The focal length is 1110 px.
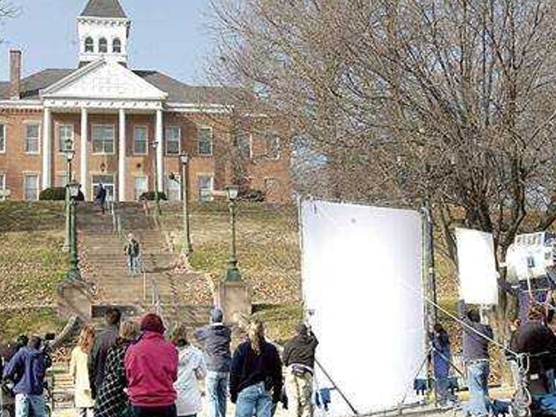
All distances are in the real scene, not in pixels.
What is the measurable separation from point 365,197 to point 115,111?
52715mm

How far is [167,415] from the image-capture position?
33.1ft

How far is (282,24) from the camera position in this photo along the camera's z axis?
19.5 metres

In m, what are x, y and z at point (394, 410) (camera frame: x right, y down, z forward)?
(1.79, 3.09, 16.95)

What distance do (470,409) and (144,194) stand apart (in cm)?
5025

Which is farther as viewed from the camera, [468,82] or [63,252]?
[63,252]

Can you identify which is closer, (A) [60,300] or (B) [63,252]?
(A) [60,300]

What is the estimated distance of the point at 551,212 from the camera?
18602mm

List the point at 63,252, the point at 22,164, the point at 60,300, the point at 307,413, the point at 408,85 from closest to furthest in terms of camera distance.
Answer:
the point at 307,413, the point at 408,85, the point at 60,300, the point at 63,252, the point at 22,164

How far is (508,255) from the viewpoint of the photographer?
1623 centimetres

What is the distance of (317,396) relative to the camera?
15.6m

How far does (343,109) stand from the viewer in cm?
1877

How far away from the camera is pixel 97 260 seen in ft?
130

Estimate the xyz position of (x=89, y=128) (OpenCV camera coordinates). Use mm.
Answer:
(-12055, -5157, 70824)

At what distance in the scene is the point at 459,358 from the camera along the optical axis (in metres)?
24.3

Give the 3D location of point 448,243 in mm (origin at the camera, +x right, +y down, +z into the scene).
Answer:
(3250, 659, 21139)

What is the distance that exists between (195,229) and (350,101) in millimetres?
30675

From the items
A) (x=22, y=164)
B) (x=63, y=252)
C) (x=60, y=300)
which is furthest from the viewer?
(x=22, y=164)

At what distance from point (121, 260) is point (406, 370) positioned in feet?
78.9

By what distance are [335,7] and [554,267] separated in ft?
18.9

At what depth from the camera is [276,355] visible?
12615mm

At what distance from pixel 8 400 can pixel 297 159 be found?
789 centimetres

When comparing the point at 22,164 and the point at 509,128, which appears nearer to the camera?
the point at 509,128
